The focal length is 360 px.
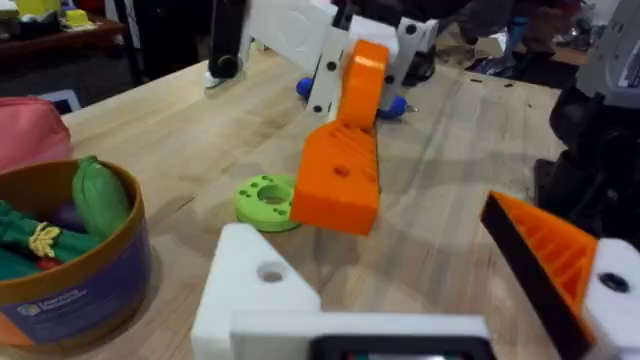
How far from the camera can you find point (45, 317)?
240 millimetres

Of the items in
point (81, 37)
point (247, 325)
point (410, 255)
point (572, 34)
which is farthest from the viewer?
point (572, 34)

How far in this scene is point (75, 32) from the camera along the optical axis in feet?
4.321

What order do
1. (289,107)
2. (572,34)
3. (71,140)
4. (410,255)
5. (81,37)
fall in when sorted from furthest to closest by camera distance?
(572,34) > (81,37) > (289,107) > (71,140) > (410,255)

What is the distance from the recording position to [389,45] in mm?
225

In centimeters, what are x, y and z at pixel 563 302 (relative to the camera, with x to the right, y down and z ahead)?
(11.3, 5.5, 16.8)

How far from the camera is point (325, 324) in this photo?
0.334ft

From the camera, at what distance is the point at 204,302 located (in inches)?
4.77

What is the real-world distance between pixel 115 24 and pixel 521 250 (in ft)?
5.512

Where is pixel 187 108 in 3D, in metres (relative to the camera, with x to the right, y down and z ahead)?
(-0.226, -0.131, 0.636)

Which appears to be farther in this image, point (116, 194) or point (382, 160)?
point (382, 160)

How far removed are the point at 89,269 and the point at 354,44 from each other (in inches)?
8.82

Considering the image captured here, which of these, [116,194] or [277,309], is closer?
[277,309]

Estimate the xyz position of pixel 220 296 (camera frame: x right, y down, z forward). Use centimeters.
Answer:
(-3.3, 3.8, 12.3)

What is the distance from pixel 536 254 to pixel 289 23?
252mm

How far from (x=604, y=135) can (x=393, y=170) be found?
237 mm

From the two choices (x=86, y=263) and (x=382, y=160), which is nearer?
(x=86, y=263)

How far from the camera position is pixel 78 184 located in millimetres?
291

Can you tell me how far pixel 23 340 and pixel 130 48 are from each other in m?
2.889

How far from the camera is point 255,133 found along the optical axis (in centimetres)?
57.8

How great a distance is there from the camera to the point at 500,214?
179mm

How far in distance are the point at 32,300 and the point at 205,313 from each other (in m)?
0.181

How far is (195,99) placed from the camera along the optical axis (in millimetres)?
669
